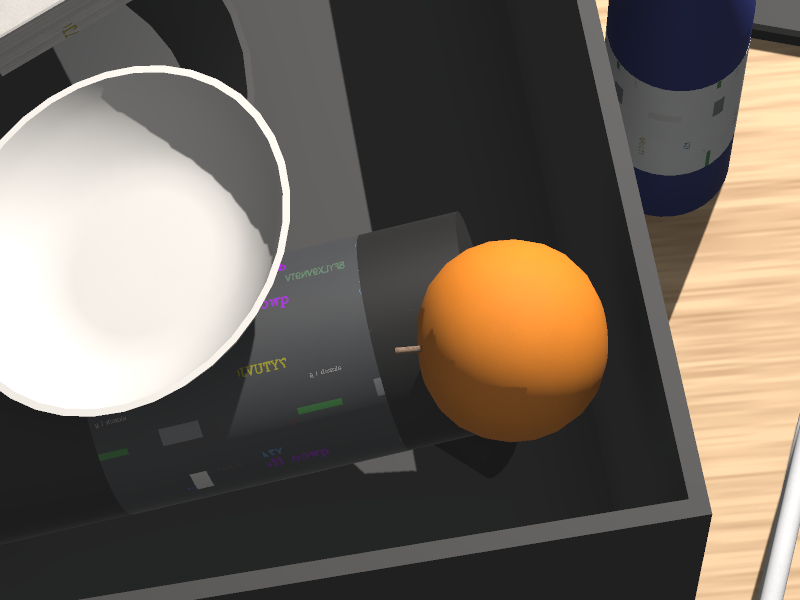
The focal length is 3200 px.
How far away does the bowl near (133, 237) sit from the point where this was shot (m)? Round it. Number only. 1.3
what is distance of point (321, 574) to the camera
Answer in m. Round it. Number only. 1.1
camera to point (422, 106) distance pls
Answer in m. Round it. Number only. 1.4
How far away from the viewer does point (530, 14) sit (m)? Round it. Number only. 1.4
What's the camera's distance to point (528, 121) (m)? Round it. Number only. 1.4
